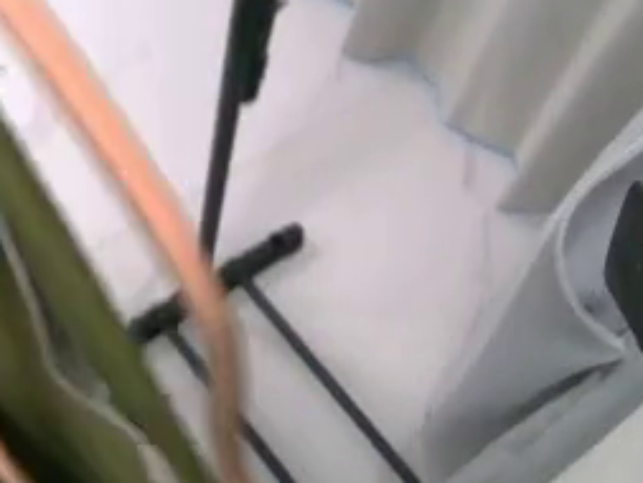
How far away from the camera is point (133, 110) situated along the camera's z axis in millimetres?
1441

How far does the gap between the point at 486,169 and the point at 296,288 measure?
456mm

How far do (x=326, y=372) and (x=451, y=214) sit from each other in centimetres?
39.8

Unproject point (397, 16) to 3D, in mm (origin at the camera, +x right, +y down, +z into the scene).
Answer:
(139, -418, 1531)

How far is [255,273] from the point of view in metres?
1.307

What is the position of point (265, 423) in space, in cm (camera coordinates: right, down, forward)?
(-8.2, 26.2, 119.4)

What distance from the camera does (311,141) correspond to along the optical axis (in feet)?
4.922

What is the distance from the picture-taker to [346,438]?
121.0cm

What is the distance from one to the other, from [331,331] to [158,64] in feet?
1.998

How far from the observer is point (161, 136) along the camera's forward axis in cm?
142.9

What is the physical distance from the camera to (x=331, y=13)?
1686 mm

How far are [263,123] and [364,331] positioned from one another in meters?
0.440

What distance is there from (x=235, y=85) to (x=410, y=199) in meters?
0.670

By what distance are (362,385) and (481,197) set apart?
0.449 metres

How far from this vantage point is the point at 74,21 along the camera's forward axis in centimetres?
151.6

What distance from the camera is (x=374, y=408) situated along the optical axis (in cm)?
124.8

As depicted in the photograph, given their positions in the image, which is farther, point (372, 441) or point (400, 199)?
point (400, 199)

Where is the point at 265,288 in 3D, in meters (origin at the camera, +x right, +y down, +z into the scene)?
(-0.091, 0.073, 1.318)

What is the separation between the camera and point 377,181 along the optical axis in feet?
4.856
